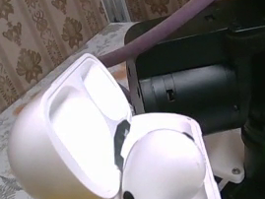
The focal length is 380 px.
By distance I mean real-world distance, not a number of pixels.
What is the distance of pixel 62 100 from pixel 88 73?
0.02 metres

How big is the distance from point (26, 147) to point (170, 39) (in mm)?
144

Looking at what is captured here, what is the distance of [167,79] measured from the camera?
0.665ft

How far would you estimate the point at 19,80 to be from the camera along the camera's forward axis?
0.77m

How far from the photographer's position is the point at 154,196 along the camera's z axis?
67mm

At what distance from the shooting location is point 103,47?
2.674 feet

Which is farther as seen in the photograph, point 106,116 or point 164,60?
point 164,60

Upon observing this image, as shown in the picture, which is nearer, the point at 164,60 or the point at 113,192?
the point at 113,192

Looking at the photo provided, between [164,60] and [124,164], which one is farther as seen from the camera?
[164,60]

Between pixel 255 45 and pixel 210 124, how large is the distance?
0.162ft

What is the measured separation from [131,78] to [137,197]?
156 millimetres

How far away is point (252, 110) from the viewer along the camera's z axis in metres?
0.23

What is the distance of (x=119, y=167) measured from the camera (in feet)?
0.24

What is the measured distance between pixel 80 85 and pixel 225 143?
239 millimetres

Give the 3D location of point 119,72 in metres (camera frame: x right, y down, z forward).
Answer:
(-0.023, -0.049, 0.702)

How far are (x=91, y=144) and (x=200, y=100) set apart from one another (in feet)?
0.46

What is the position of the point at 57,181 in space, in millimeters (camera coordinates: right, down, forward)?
(-12, 13, 61)

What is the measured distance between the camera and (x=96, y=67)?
101mm

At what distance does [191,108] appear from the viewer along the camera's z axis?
0.20 metres

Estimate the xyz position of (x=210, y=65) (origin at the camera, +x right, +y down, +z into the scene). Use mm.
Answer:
(42, -18, 206)

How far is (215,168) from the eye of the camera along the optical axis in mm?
280
